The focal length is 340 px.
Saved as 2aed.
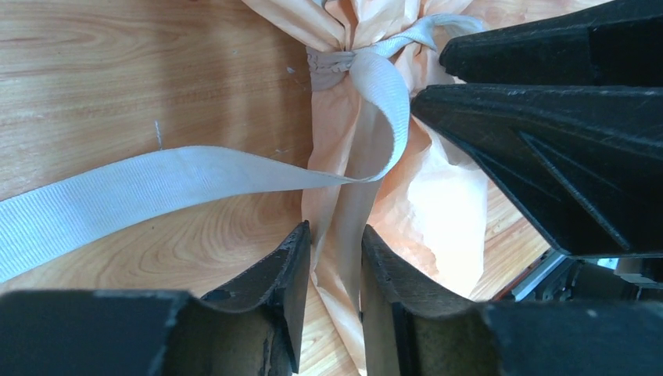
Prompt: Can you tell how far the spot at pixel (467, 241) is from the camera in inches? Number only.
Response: 6.8

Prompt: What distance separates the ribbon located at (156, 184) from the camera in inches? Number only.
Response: 5.5

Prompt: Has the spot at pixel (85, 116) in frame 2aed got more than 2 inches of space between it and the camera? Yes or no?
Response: yes

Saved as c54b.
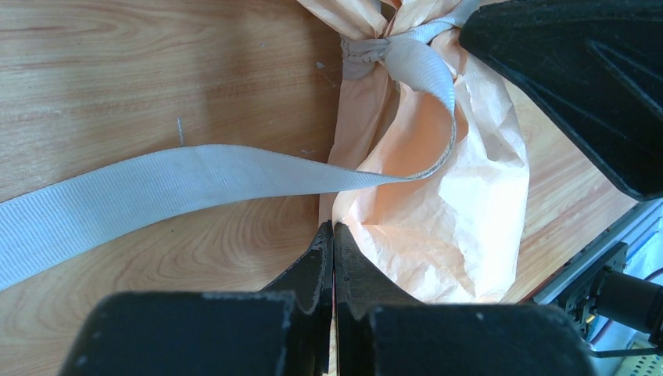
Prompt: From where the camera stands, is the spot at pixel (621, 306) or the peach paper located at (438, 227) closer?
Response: peach paper located at (438, 227)

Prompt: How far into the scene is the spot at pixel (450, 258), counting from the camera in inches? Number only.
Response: 5.6

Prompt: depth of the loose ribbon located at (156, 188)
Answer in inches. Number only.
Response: 5.0

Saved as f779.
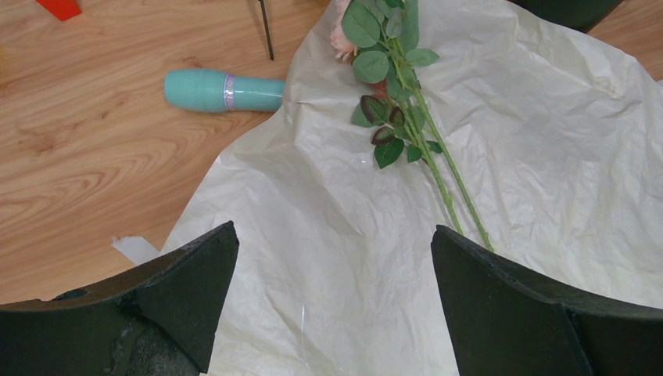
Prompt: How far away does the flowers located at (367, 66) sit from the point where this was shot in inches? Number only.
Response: 12.8

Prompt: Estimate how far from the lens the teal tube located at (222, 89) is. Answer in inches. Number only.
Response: 13.3

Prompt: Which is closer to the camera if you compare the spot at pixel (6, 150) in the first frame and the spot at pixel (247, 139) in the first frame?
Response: spot at pixel (6, 150) in the first frame

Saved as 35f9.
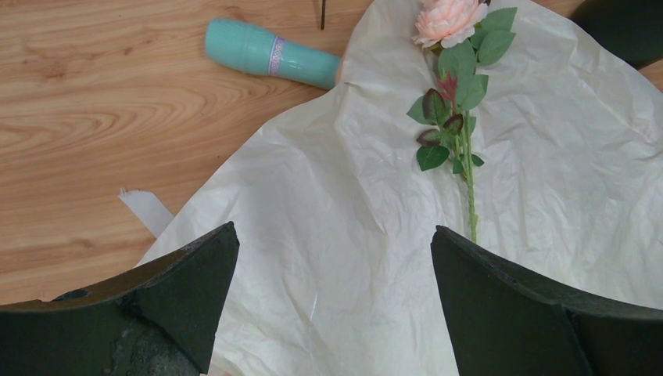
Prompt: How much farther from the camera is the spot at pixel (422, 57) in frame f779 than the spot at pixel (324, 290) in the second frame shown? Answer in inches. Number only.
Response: 9.9

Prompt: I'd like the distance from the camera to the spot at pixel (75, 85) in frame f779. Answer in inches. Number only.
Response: 14.7

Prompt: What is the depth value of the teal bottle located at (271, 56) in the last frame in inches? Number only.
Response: 12.3

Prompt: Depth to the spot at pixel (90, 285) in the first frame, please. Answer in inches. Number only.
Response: 5.2

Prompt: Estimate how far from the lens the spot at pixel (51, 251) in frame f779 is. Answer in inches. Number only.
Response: 13.6

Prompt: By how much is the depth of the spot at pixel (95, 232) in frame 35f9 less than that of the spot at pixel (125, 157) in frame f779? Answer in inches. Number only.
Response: 1.9

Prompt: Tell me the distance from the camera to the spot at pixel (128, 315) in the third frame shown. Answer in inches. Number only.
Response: 2.8

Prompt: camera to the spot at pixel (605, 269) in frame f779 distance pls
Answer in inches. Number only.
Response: 14.2

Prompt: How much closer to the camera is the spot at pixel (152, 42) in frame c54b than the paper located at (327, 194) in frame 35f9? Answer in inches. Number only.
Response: 7.5

